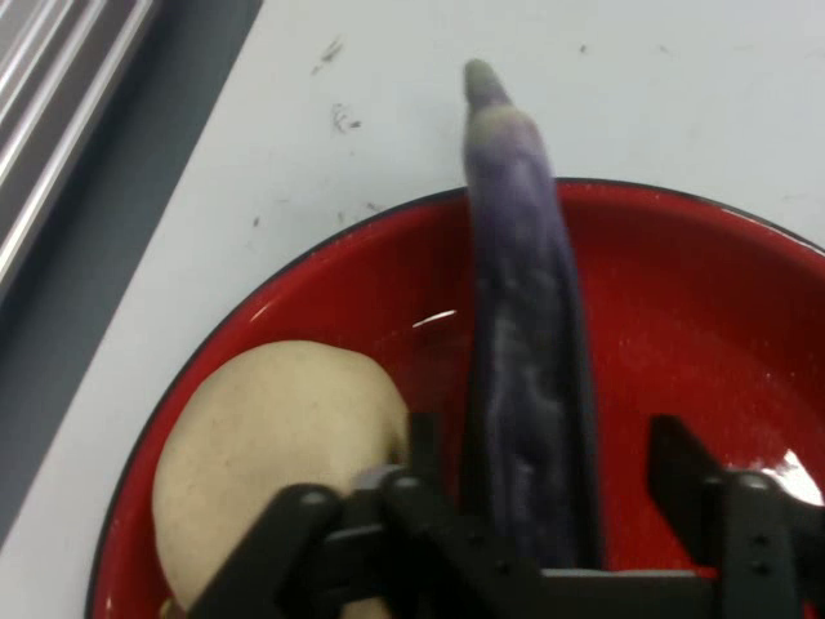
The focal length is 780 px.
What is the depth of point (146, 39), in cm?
36.0
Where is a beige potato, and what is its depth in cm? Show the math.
Pixel: (279, 450)
Endpoints: (154, 522), (380, 367)
Size in pixels = √((380 − 154)² + (522 − 367)²) = 274 px
Real size ≈ 6.9 cm
Depth = focal length × real size ÷ size in pixels = 780 × 6.9 ÷ 274 = 19.6 cm
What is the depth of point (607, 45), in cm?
30.9
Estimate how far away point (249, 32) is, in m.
0.344
